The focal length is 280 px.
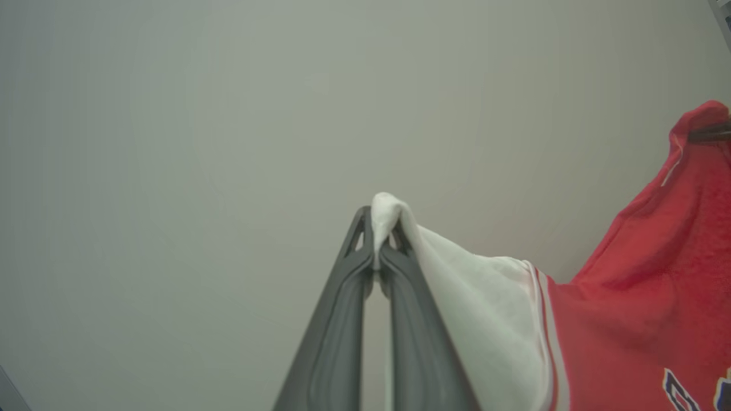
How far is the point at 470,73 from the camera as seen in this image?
1.338 feet

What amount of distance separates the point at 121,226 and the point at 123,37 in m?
0.258

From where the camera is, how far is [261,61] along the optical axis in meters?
0.380

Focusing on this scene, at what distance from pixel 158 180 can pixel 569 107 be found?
61.0 centimetres

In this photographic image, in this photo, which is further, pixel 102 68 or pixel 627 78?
pixel 627 78

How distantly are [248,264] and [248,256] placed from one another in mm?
11

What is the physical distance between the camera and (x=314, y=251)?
16.44 inches

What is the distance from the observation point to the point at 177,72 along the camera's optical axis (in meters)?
0.368

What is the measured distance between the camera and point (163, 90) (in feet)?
1.206

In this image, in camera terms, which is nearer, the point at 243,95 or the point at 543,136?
the point at 243,95

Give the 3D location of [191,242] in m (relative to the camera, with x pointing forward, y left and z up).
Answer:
(0.385, 0.244, -0.067)

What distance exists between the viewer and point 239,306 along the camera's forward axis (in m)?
0.398

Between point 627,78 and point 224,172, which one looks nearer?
point 224,172

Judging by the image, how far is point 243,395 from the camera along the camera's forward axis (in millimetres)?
407

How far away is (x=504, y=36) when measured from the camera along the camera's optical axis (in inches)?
16.00

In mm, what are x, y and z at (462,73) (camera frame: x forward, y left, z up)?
(407, -141, 179)

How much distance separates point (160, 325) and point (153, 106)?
30.6cm
